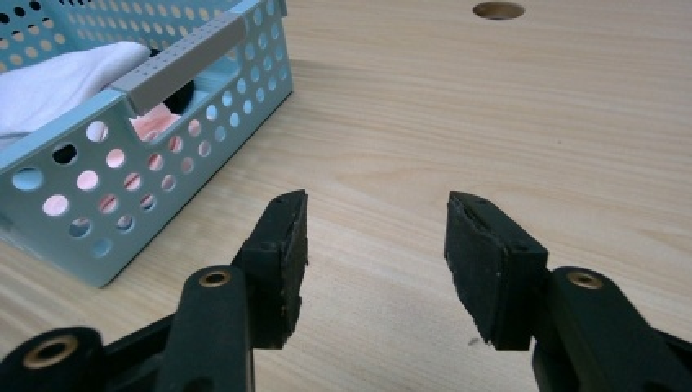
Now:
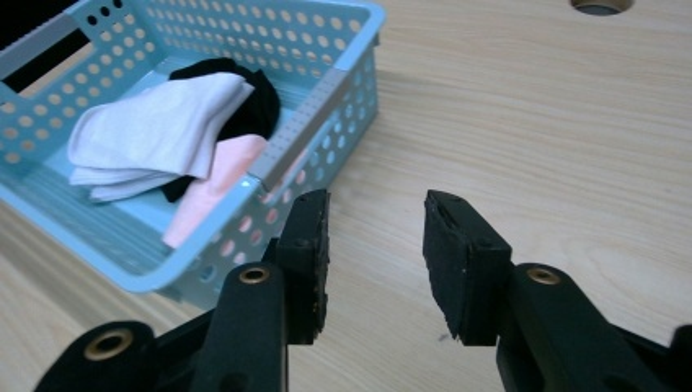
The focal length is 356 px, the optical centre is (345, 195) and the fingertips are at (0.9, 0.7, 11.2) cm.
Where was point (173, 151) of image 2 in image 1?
[57, 112]
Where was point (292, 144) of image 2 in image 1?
[170, 66]
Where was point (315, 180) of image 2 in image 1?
[216, 139]
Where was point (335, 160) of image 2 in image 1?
[240, 125]
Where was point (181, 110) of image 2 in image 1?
[74, 76]
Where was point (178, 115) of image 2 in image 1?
[69, 80]
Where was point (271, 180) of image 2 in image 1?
[141, 97]
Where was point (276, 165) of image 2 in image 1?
[147, 81]
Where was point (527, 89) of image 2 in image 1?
[435, 71]
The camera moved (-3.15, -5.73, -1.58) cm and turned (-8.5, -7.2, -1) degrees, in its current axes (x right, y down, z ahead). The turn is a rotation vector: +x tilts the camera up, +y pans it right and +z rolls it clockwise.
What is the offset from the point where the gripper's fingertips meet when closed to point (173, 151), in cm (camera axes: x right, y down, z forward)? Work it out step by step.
Match in image 1: (57, 112)
Lens distortion: small
With the camera's turn undone = (57, 112) rotated by (8.5, 7.2, 1) degrees = (116, 59)
Parallax in y = 59 - 151 = -92 px
Pixels from centre = 59 - 195 = -136 px
Depth = (focal length * move down - pixels from centre * move ahead) / parallax = (356 * (-5.73) - (-136) * (-1.58)) / (-92) = (-2039.88 - 214.88) / (-92) = -2254.76 / (-92) = 24.5 cm
Right of the camera = (x - centre x) * depth / focal length = (173 - 345) * 24.5 / 356 = -11.8 cm
Down from the camera = (y - centre y) * depth / focal length = (151 - 195) * 24.5 / 356 = -3.0 cm
Offset = (right, down, depth) - fingertips = (-11.8, -3.0, 24.5) - (0.9, 0.7, 11.2) = (-12.7, -3.7, 13.3) cm
Would the fingertips close on that exact spot? no
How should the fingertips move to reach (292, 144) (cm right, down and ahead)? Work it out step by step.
Match in image 1: (170, 66)
Lens distortion: small
With the camera's turn undone = (170, 66) rotated by (8.5, 7.2, 1) degrees = (216, 8)
Parallax in y = 8 - 144 = -136 px
Pixels from centre = 8 - 195 = -187 px
Depth = (focal length * move down - pixels from centre * move ahead) / parallax = (356 * (-5.73) - (-187) * (-1.58)) / (-136) = (-2039.88 - 295.46) / (-136) = -2335.34 / (-136) = 17.2 cm
Right of the camera = (x - centre x) * depth / focal length = (292 - 345) * 17.2 / 356 = -2.6 cm
Down from the camera = (y - centre y) * depth / focal length = (144 - 195) * 17.2 / 356 = -2.5 cm
Offset = (right, down, depth) - fingertips = (-2.6, -2.5, 17.2) - (0.9, 0.7, 11.2) = (-3.5, -3.2, 6.0) cm
Would the fingertips close on that exact spot? no
